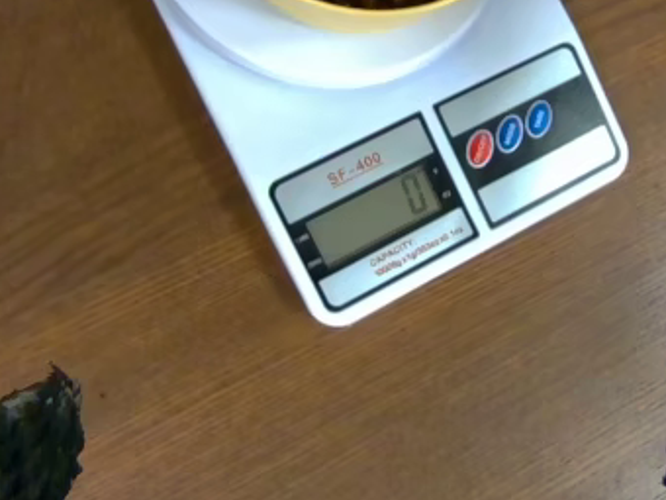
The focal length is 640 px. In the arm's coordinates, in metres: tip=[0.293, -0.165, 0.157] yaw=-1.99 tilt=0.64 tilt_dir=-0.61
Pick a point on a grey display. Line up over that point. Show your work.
Grey display: at (396, 204)
Spot straight below the gripper: (327, 349)
Error right in the picture ≈ 0.026 m
Error up in the picture ≈ 0.057 m
Picture right, in the arm's axes = (cos(yaw), sin(yaw)) = (cos(-1.99), sin(-1.99)) = (-0.407, -0.913)
Picture up, in the arm's axes = (-sin(yaw), cos(yaw)) = (0.913, -0.407)
Move = error right * picture right + error up * picture up = 0.026 * (-0.407, -0.913) + 0.057 * (0.913, -0.407) = (0.041, -0.047) m
Goal = tip + move = (0.293, -0.165) + (0.041, -0.047) = (0.334, -0.212) m
Distance to move = sqrt(0.041^2 + (-0.047)^2) = 0.062 m
Already lined up (within 0.02 m)? 0.062 >= 0.02, so no
